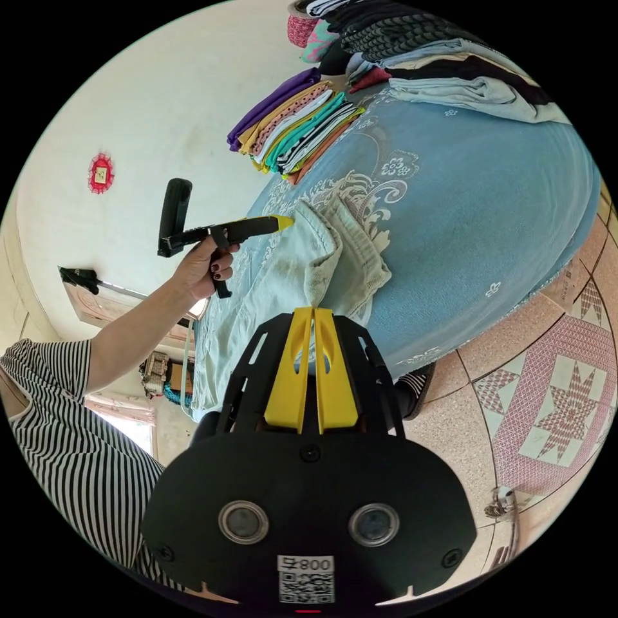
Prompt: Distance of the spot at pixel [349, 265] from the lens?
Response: ~224mm

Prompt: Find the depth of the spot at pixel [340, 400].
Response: ~66mm

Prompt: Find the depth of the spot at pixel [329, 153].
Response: ~396mm

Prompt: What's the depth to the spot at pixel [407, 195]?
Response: ~188mm

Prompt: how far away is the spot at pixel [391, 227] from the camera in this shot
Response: ~201mm

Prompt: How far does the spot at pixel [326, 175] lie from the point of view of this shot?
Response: ~371mm

